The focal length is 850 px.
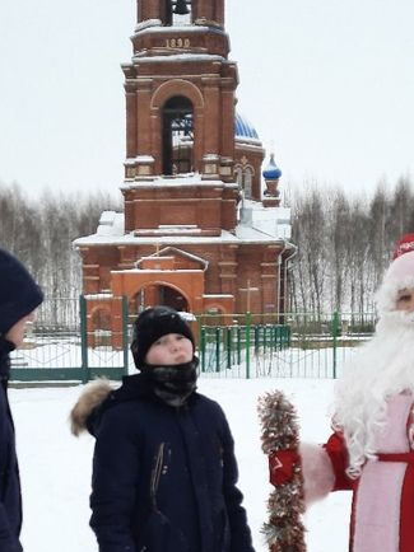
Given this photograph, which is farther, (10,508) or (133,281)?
(133,281)

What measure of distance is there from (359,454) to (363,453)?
2cm

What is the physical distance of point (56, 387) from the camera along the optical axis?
16666 mm

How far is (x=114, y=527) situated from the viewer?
103 inches

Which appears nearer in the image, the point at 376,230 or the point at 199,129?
the point at 199,129

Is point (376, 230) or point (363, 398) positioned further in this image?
point (376, 230)

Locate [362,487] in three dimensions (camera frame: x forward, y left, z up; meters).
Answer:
(2.78, -0.52, -0.71)

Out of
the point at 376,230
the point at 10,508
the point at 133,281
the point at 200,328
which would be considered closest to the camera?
the point at 10,508

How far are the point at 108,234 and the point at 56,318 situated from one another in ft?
81.6

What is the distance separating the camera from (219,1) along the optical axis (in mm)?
32067

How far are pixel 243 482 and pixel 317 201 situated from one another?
61.4m

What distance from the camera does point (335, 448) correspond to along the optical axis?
2.99 meters

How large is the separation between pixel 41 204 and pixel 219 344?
175 ft

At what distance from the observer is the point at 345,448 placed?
2.96 metres

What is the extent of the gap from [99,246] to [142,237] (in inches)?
65.8

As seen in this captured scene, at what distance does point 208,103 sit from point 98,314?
8524 millimetres

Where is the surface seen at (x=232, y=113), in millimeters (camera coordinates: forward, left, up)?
(32401, -907, 5705)

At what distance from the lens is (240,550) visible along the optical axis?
9.58 feet

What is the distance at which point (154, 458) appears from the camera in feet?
8.92

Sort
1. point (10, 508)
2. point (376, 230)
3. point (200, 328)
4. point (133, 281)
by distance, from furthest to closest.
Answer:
1. point (376, 230)
2. point (133, 281)
3. point (200, 328)
4. point (10, 508)

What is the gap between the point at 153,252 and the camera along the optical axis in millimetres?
31025

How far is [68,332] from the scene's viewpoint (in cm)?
3723

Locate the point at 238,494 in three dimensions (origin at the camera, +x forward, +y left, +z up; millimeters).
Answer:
(3038, -119, -799)
